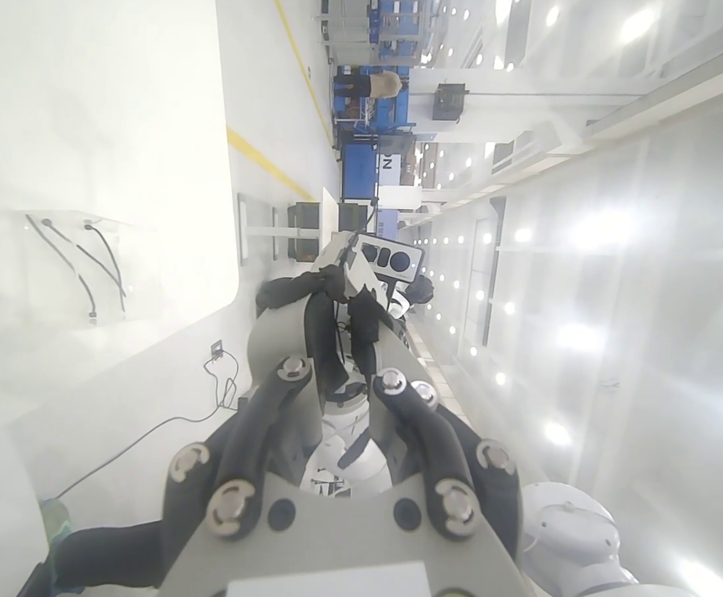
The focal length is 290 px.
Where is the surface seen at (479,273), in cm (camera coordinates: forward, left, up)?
(644.4, -253.6, 52.6)

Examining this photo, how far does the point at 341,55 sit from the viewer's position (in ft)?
14.534

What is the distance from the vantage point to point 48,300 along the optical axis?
0.230 m

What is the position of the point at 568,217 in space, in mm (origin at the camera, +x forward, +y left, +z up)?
(4760, -3254, 1258)

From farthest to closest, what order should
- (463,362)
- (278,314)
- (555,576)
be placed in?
(463,362) → (555,576) → (278,314)

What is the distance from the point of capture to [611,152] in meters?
4.381

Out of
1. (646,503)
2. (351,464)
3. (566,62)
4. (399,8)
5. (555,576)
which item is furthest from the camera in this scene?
(566,62)

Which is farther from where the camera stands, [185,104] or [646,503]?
[646,503]

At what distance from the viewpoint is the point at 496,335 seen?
577.0 centimetres

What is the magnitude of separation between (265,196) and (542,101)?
5009mm

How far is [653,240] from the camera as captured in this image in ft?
12.341

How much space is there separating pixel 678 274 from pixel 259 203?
4.651 metres

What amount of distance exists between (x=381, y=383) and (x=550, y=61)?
660.1cm

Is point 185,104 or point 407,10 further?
point 407,10

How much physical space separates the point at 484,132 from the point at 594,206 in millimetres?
2395

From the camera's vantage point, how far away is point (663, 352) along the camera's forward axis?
351.8cm

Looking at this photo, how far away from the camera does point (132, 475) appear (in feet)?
3.767

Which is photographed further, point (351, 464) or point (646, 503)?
point (646, 503)

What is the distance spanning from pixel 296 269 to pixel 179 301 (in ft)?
9.961

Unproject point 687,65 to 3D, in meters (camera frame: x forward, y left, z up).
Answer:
(3.633, -3.806, 2.714)

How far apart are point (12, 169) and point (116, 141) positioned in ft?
0.356

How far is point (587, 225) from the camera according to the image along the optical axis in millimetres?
4484

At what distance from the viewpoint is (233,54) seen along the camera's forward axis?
1889mm
